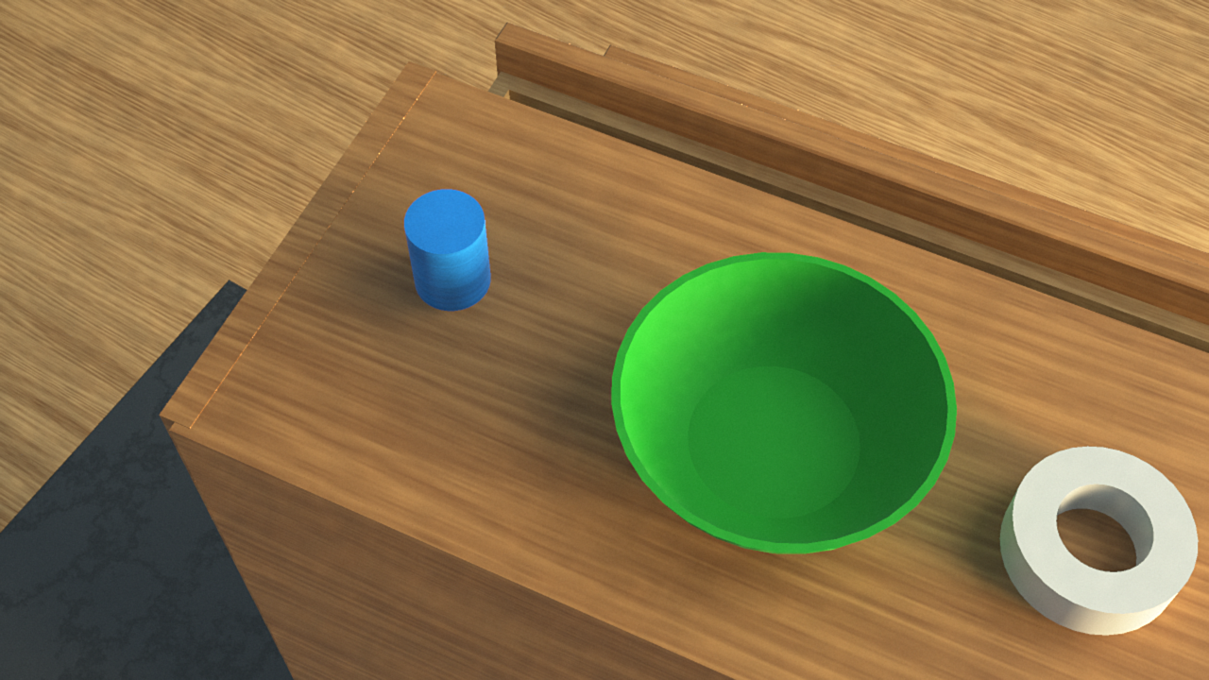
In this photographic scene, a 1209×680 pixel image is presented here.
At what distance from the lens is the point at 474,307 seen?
57.1 cm

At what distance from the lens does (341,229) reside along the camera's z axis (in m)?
0.59

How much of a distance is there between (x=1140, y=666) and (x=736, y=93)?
1.327ft

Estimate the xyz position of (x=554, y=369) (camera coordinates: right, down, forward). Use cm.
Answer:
(-1.8, 1.1, 55.7)

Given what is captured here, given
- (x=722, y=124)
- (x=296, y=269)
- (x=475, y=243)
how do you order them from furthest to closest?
(x=722, y=124) → (x=296, y=269) → (x=475, y=243)

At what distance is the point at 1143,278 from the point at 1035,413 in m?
0.10

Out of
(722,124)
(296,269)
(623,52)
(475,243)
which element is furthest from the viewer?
(623,52)

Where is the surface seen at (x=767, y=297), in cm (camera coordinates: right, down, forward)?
(5.9, -1.5, 54.7)

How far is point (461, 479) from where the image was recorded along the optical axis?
534 mm

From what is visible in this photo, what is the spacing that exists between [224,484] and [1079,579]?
1.002 feet

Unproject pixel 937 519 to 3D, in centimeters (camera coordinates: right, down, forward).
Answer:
(11.5, 6.2, 52.6)

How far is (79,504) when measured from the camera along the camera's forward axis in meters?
1.22

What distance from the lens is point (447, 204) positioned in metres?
0.55

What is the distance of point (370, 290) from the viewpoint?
575mm

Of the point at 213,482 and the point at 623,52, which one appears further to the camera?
the point at 623,52

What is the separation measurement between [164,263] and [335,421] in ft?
6.14

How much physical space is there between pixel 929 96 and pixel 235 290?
1.50 metres

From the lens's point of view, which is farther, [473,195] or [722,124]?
[722,124]

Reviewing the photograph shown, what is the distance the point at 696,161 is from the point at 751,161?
0.02 meters

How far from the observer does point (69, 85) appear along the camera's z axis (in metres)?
2.50

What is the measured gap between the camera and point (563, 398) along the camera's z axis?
1.808ft

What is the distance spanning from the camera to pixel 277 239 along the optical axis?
92.25 inches
